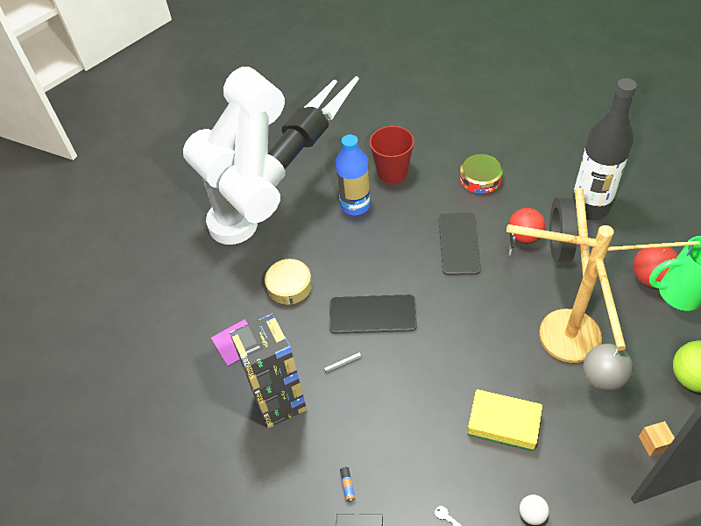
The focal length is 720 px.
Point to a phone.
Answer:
(459, 244)

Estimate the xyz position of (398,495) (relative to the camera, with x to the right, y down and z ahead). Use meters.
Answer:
(0.073, 0.357, 1.108)

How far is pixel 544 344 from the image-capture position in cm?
123.4

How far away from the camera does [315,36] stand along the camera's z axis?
1.809 meters

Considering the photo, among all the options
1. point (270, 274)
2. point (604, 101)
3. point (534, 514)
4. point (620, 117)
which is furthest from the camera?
point (604, 101)

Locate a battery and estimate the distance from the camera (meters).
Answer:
[347, 484], 1.109 meters

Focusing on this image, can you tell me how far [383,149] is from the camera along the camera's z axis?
4.917 ft

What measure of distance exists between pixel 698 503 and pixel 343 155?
816 mm

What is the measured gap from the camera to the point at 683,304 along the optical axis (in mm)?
1109

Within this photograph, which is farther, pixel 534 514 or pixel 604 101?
pixel 604 101

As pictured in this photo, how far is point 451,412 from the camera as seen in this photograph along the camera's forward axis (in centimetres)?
118.4

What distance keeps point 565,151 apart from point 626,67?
31.9 cm

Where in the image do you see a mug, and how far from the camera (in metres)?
(681,279), 1.082 metres

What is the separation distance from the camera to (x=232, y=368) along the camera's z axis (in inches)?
49.58

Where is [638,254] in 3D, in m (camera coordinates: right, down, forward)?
(0.512, -0.015, 1.284)

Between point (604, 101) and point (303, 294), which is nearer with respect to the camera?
point (303, 294)

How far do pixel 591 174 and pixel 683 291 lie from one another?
311 millimetres

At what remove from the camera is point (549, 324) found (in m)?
1.254

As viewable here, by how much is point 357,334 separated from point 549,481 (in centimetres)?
40.2

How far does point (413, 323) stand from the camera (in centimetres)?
128.0

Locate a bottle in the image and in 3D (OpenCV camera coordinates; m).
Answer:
(606,153), at (0.448, -0.191, 1.263)
